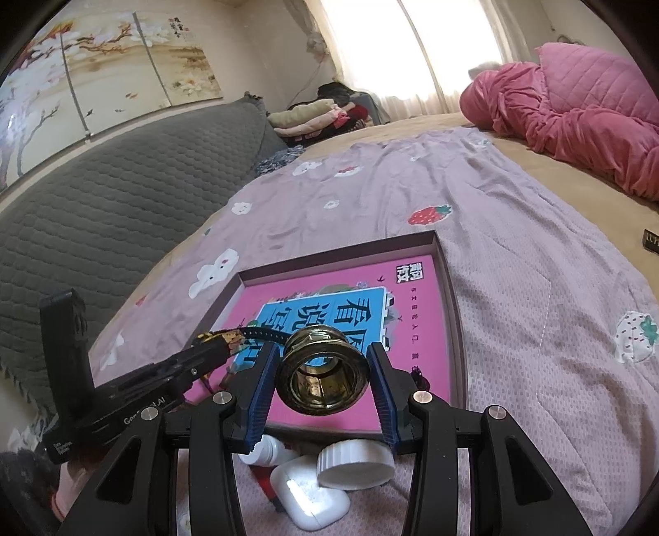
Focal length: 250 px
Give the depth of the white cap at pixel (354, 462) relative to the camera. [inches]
I'd estimate 4.6 inches.
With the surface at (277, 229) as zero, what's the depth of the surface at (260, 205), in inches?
It's 6.9 inches deeper.
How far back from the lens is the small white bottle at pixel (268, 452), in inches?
About 5.8 inches.
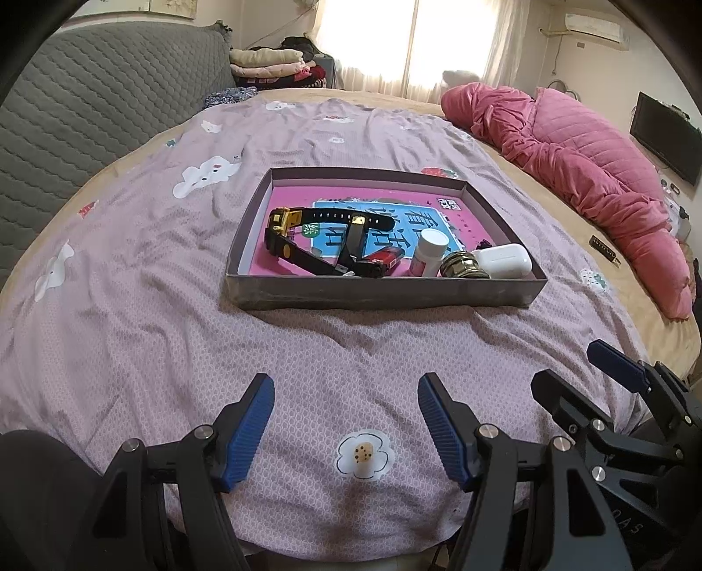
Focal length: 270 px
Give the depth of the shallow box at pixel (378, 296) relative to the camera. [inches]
I'd estimate 8.5 inches.
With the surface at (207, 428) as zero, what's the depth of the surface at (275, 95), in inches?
It's 38.7 inches deeper.
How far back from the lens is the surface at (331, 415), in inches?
About 6.5 inches.
